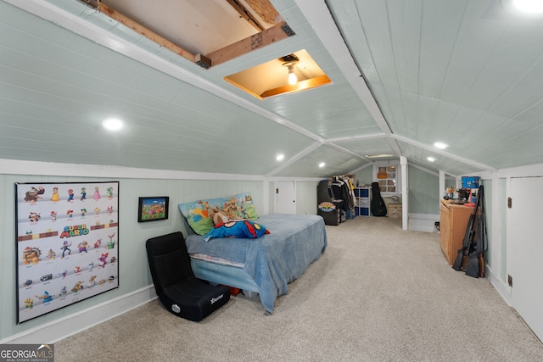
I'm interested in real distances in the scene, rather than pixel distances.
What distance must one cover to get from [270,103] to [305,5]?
1.39m

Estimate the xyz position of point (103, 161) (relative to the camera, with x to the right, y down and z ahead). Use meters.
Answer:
(-1.64, -0.19, 2.36)

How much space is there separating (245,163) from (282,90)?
186cm

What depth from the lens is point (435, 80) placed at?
1.20 metres

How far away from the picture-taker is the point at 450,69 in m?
1.01

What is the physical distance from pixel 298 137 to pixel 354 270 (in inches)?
85.3

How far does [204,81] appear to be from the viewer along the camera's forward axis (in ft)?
6.10

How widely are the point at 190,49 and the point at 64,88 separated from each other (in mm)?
809

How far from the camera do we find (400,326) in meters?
2.21

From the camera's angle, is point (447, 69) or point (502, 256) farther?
point (502, 256)

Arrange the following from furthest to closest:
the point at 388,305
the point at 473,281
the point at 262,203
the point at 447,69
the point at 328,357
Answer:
1. the point at 262,203
2. the point at 473,281
3. the point at 388,305
4. the point at 328,357
5. the point at 447,69

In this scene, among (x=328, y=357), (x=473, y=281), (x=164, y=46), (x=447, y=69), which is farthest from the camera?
(x=473, y=281)

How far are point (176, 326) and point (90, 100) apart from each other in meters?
2.06

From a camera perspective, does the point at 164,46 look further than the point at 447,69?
Yes

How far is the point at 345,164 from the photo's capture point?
23.5 feet

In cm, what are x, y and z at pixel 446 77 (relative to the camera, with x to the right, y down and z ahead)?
(81, -48, 111)

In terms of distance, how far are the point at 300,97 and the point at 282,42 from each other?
0.88m

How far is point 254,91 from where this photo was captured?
2359 mm

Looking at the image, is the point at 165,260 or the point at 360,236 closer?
the point at 165,260

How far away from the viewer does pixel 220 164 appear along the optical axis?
11.6 ft

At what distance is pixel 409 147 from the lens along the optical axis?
431 cm

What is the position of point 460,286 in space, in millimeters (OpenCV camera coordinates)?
(2367, 1319, 3016)

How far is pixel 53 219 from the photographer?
2.07 m
